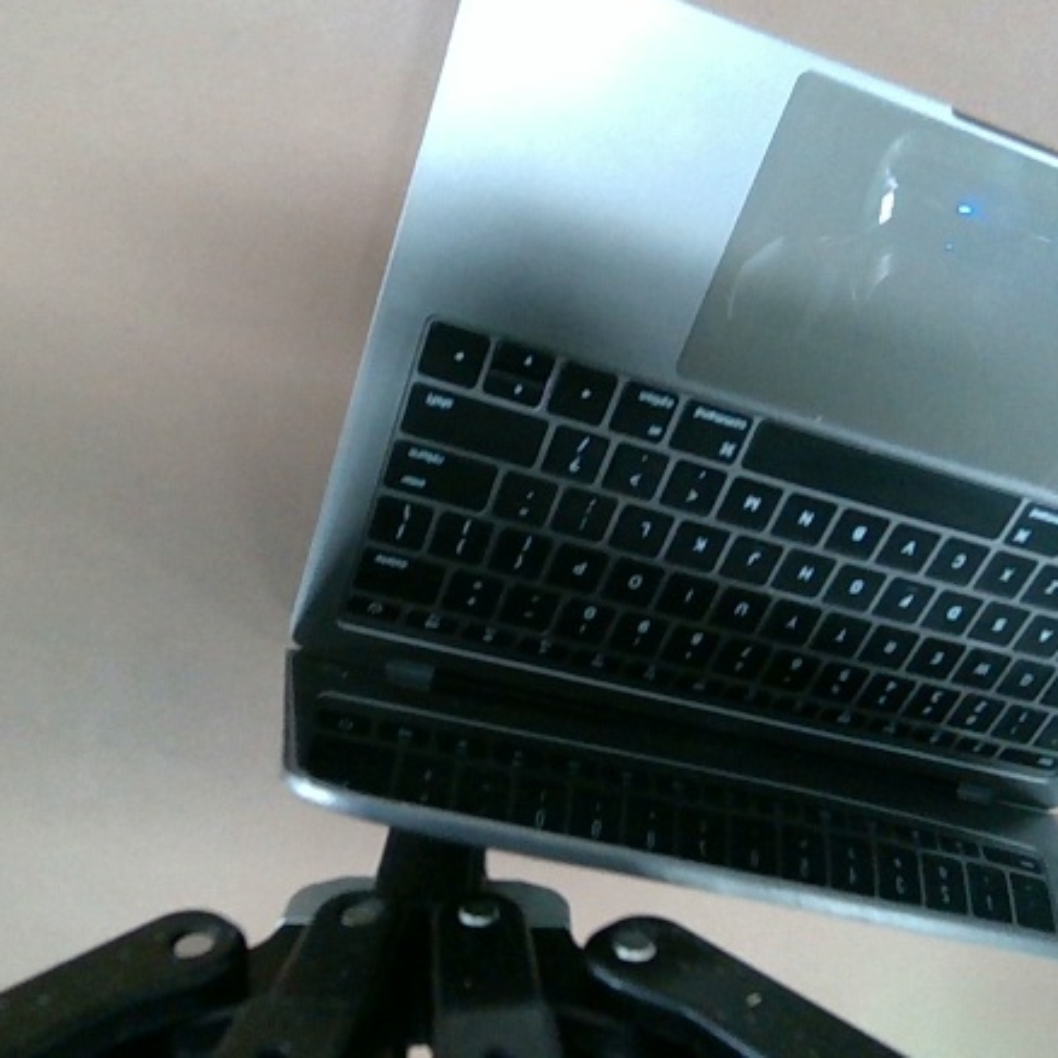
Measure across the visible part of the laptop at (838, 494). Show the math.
True span ≈ 19.7 cm
Endpoints: (760, 896), (917, 97)
Apparent span = sqrt((917 - 760)^2 + (896 - 97)^2) = 814 px
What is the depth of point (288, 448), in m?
0.274
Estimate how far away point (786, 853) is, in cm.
21.2
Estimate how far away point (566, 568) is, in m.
0.293
